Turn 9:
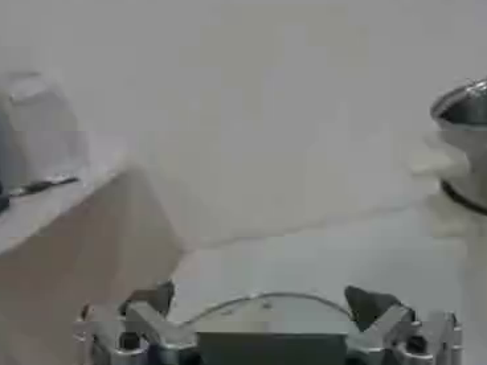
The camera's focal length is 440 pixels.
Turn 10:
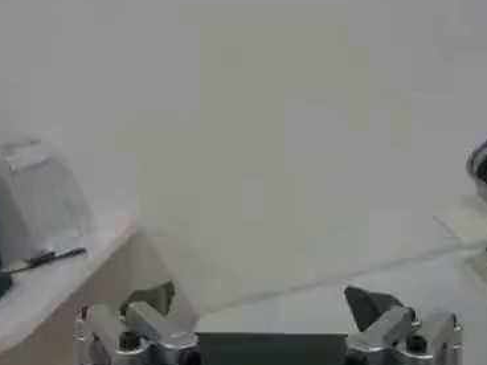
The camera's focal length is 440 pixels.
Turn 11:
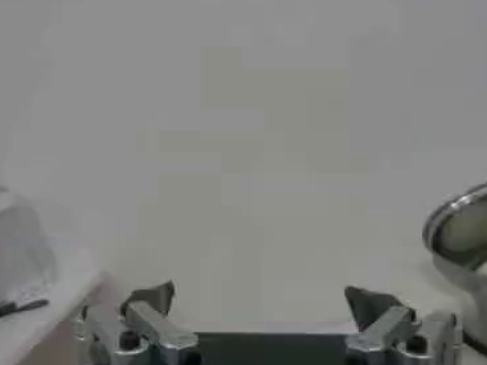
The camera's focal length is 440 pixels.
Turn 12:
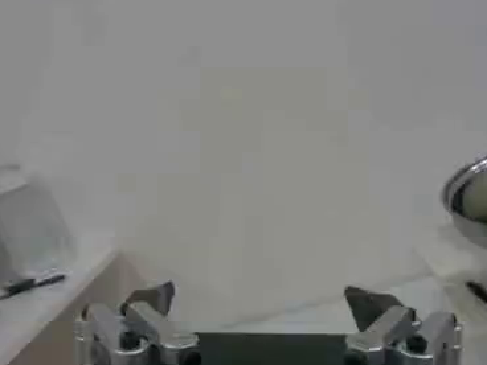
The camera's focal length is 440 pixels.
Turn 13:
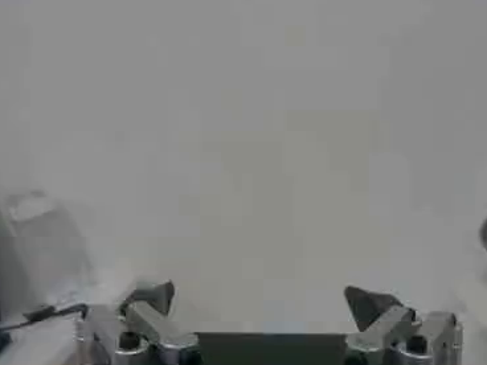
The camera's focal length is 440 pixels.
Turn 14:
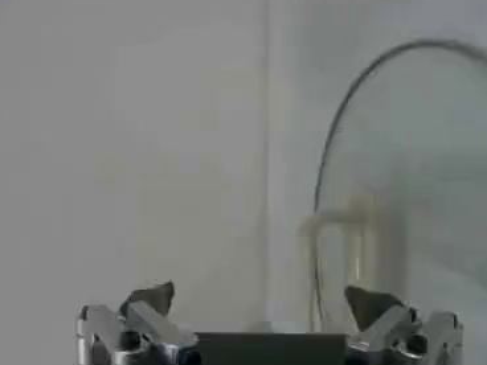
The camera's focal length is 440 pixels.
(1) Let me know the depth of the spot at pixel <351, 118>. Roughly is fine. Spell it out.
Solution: thirty-six centimetres
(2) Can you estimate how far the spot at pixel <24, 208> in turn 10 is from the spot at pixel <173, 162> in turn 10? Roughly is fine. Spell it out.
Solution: thirty-two centimetres
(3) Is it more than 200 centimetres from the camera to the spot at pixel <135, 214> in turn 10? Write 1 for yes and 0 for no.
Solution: 0
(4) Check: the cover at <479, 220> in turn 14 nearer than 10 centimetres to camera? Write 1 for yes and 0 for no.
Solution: 0
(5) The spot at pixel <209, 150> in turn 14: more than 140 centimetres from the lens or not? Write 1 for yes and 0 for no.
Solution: 0
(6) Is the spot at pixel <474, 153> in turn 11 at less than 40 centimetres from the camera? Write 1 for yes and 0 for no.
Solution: 0
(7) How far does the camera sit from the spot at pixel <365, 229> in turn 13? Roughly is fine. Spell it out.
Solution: seventy-one centimetres
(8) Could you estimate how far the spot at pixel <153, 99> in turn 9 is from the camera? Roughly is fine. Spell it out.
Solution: eighty centimetres
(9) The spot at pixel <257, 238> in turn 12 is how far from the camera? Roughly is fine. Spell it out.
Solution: seventy-six centimetres
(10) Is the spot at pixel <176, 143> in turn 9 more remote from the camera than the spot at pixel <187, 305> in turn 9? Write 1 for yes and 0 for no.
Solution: 1
